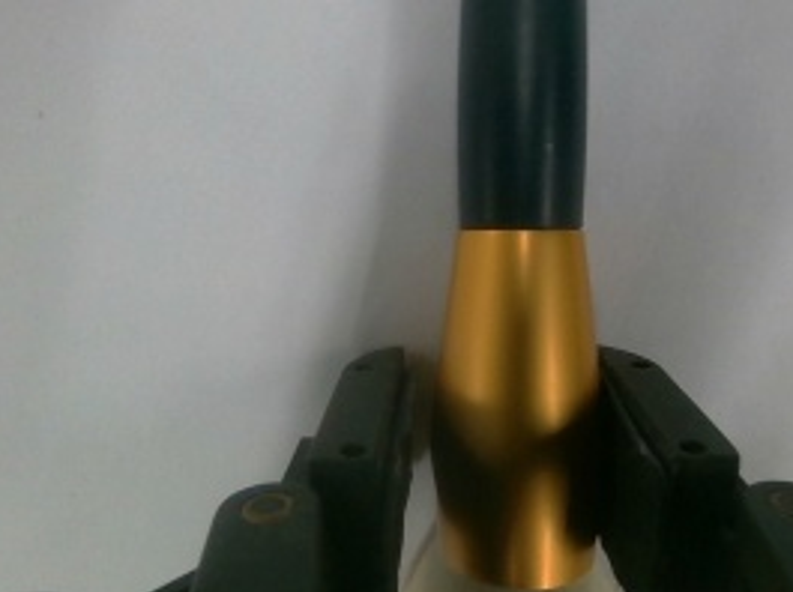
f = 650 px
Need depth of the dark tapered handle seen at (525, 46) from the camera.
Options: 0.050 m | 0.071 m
0.071 m
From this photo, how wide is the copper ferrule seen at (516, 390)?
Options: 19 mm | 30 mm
19 mm
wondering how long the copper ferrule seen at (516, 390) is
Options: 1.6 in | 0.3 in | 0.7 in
1.6 in
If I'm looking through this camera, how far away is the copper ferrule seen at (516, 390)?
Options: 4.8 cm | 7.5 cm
7.5 cm
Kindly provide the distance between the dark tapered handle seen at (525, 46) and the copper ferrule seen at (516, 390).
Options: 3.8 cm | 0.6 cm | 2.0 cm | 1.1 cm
3.8 cm
